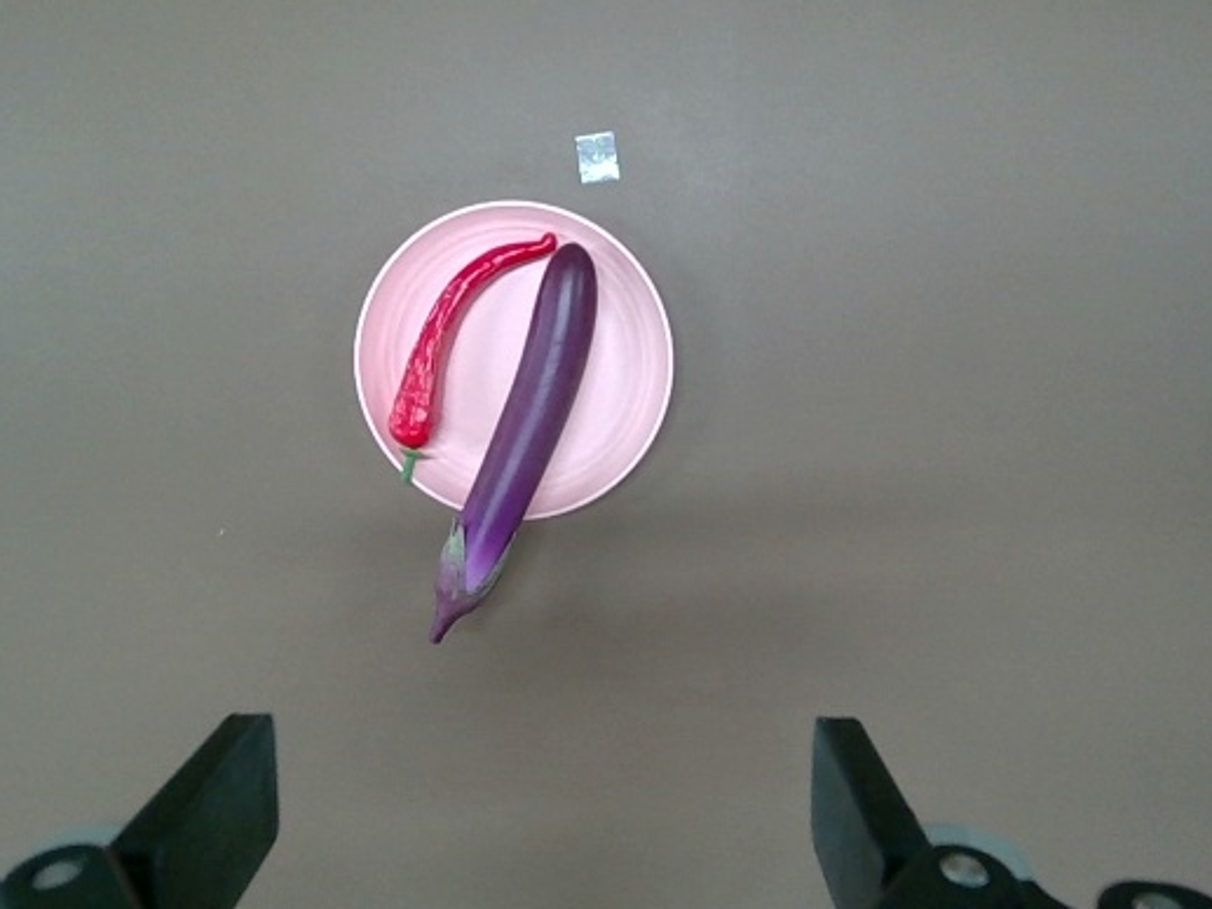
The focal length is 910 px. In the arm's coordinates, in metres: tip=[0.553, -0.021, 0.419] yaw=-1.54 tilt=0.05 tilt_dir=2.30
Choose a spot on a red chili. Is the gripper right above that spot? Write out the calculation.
Red chili: at (413, 413)
Going straight down, the gripper lands at: (616, 412)
Error right in the image: about -0.124 m
Error up in the image: about 0.004 m
Image right, in the arm's axes = (cos(yaw), sin(yaw)) = (cos(-1.54), sin(-1.54)) = (0.031, -1.000)
Image up, in the arm's axes = (-sin(yaw), cos(yaw)) = (1.000, 0.031)
Move = error right * image right + error up * image up = -0.124 * (0.031, -1.000) + 0.004 * (1.000, 0.031) = (0.000, 0.124) m
Goal = tip + move = (0.553, -0.021) + (0.000, 0.124) = (0.553, 0.103) m
Length of the move = sqrt(0.000^2 + 0.124^2) = 0.124 m
Lined up (within 0.02 m)? 0.124 >= 0.02, so no
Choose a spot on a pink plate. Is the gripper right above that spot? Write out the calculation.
Pink plate: at (615, 420)
Going straight down, the gripper lands at: (616, 412)
Error right in the image: about -0.001 m
Error up in the image: about -0.005 m
Image right, in the arm's axes = (cos(yaw), sin(yaw)) = (cos(-1.54), sin(-1.54)) = (0.031, -1.000)
Image up, in the arm's axes = (-sin(yaw), cos(yaw)) = (1.000, 0.031)
Move = error right * image right + error up * image up = -0.001 * (0.031, -1.000) + (-0.005) * (1.000, 0.031) = (-0.005, 0.001) m
Goal = tip + move = (0.553, -0.021) + (-0.005, 0.001) = (0.548, -0.020) m
Length of the move = sqrt((-0.005)^2 + 0.001^2) = 0.005 m
Lined up (within 0.02 m)? 0.005 < 0.02, so yes
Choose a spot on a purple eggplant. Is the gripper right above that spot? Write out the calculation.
Purple eggplant: at (563, 319)
Going straight down, the gripper lands at: (616, 412)
Error right in the image: about -0.029 m
Error up in the image: about 0.060 m
Image right, in the arm's axes = (cos(yaw), sin(yaw)) = (cos(-1.54), sin(-1.54)) = (0.031, -1.000)
Image up, in the arm's axes = (-sin(yaw), cos(yaw)) = (1.000, 0.031)
Move = error right * image right + error up * image up = -0.029 * (0.031, -1.000) + 0.060 * (1.000, 0.031) = (0.059, 0.031) m
Goal = tip + move = (0.553, -0.021) + (0.059, 0.031) = (0.612, 0.010) m
Length of the move = sqrt(0.059^2 + 0.031^2) = 0.067 m
Lined up (within 0.02 m)? 0.067 >= 0.02, so no
